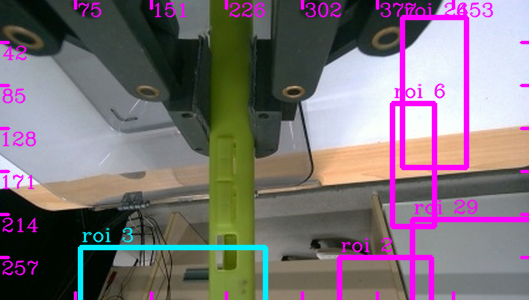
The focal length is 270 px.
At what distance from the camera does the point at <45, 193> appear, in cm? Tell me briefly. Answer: Roughly 46.1 centimeters.
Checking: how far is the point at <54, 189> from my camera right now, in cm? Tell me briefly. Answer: Approximately 23.7 centimeters.
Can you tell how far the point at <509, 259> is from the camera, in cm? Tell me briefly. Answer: Maybe 104.7 centimeters.
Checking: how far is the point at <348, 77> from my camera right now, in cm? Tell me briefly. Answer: That's 24.8 centimeters.
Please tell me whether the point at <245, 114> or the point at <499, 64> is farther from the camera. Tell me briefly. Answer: The more distant is the point at <499, 64>.
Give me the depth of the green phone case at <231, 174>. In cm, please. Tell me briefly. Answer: 8.9 centimeters, roughly.
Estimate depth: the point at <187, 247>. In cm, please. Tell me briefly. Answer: Close to 172.4 centimeters.
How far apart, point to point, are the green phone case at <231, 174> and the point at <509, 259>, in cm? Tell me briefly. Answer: It comes to 142.4 centimeters.
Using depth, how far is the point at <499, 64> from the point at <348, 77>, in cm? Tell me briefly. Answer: ~12.5 centimeters
